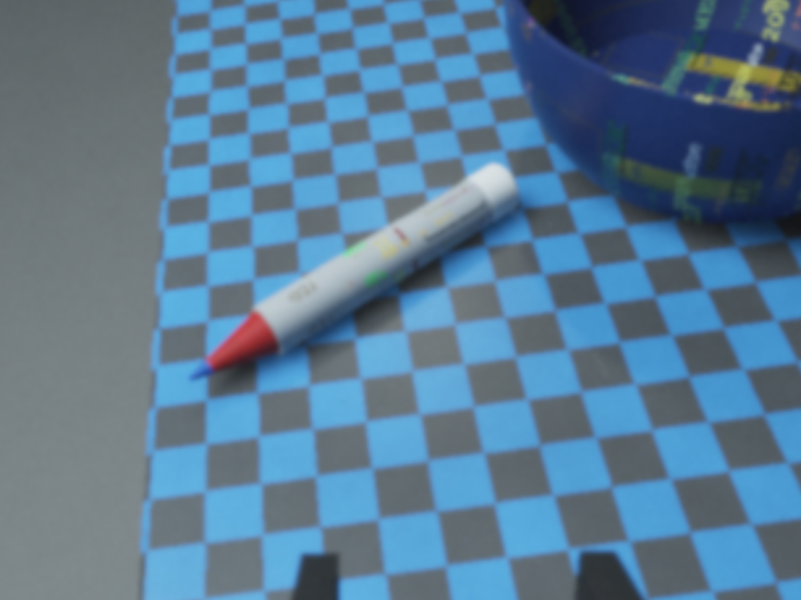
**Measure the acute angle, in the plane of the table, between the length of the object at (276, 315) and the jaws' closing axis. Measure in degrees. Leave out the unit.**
37

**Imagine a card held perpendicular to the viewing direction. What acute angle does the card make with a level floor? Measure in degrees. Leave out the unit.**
41

